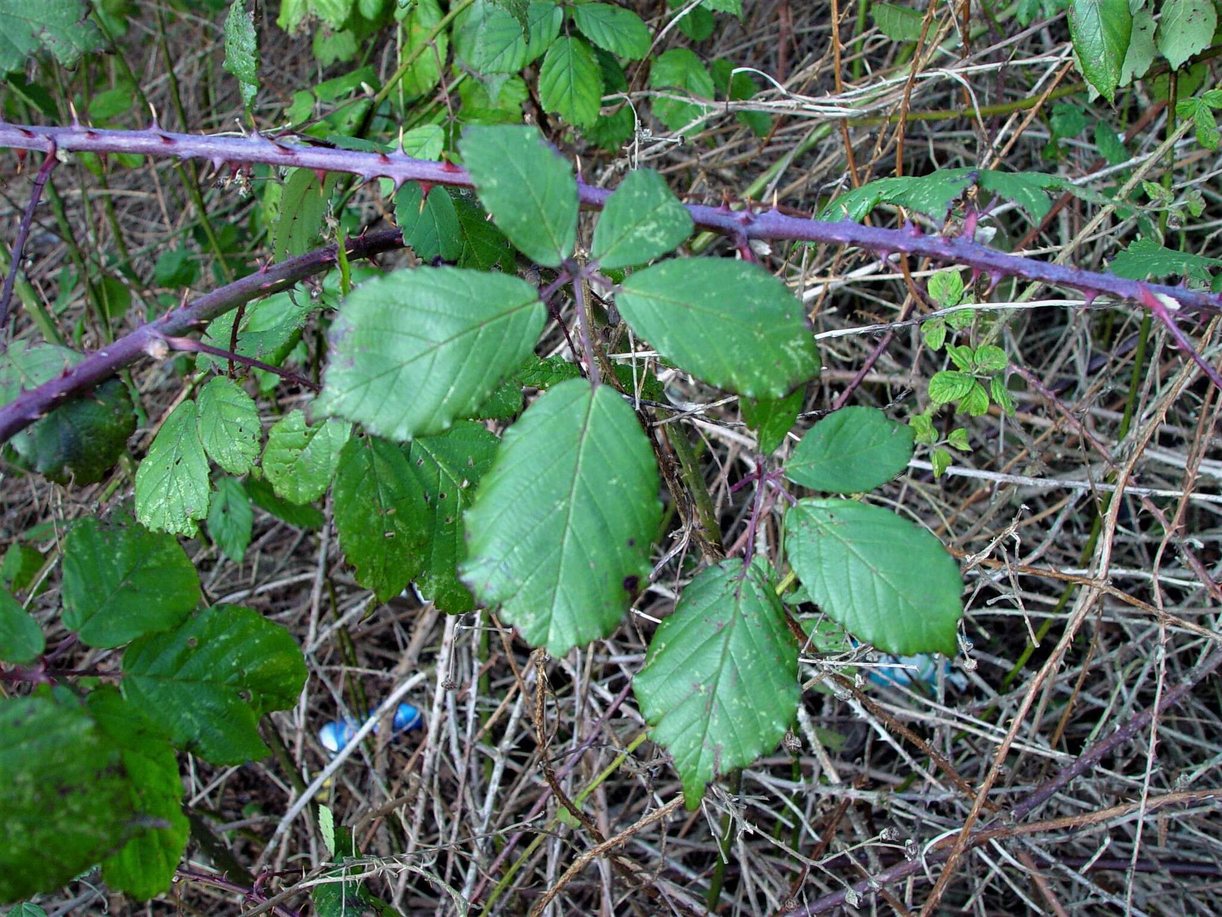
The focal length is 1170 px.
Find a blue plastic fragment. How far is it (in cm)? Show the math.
Location: (349, 728)
Endpoints: (318, 739), (422, 714)
Size in pixels = sqrt((422 - 318)**2 + (739 - 714)**2) = 107 px
Real size ~ 5.7 cm
Distance = focal length * real size / size in pixels = 1170 * 5.7 / 107 = 62.3 cm
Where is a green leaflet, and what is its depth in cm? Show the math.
Location: (565, 519)
Endpoints: (538, 646), (592, 389)
Size in pixels = sqrt((592 - 538)**2 + (646 - 389)**2) = 263 px
Real size ~ 7.1 cm
Distance = focal length * real size / size in pixels = 1170 * 7.1 / 263 = 31.6 cm
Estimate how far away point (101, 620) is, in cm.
34.9
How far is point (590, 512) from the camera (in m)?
0.314
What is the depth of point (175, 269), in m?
0.696
